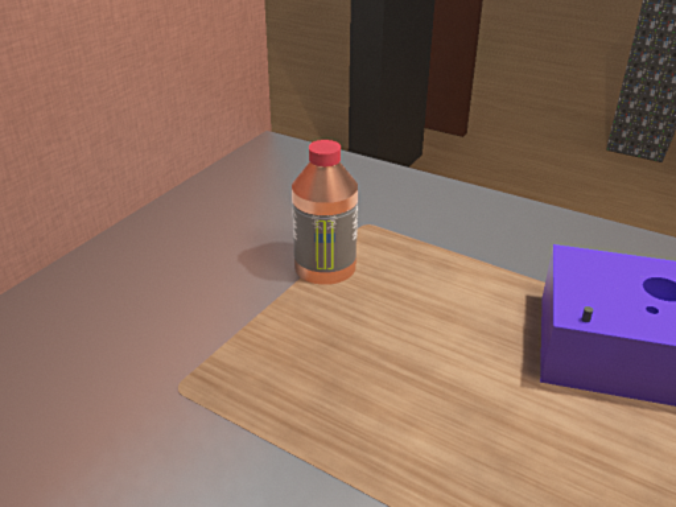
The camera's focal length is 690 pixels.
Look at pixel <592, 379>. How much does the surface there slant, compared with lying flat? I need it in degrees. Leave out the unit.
90
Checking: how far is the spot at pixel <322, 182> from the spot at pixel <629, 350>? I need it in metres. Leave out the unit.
0.30
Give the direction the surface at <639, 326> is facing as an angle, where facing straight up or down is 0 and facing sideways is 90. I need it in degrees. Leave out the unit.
0
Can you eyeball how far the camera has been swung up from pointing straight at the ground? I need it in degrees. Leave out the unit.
56
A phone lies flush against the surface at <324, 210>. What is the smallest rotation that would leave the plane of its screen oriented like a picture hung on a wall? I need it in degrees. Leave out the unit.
0
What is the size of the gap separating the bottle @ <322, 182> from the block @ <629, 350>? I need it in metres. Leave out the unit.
0.19
